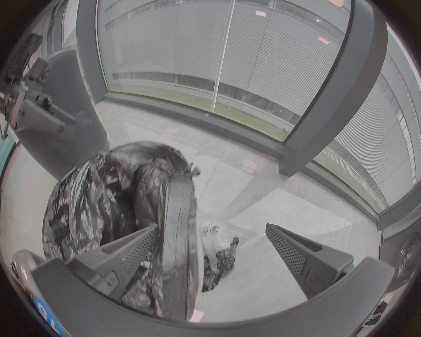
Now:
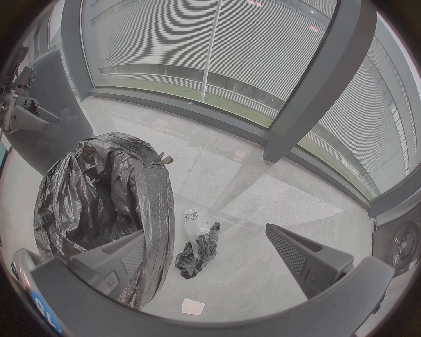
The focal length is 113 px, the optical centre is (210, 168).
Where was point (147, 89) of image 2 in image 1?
[162, 98]
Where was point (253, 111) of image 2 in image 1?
[269, 124]
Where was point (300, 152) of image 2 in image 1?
[313, 165]
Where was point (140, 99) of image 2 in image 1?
[155, 107]
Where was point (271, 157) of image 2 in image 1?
[286, 172]
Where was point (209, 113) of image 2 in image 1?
[225, 125]
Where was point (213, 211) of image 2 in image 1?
[230, 225]
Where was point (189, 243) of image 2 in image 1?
[205, 257]
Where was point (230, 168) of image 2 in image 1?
[246, 181]
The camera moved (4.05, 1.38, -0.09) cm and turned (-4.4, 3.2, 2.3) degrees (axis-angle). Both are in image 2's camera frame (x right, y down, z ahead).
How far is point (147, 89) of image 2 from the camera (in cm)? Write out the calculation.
Match in image 1: (162, 98)
Lens distortion: too large to triangulate
Estimated depth ≈ 54.7 cm
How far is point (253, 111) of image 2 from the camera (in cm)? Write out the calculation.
Match in image 1: (269, 124)
Lens distortion: too large to triangulate
Estimated depth ≈ 47.1 cm
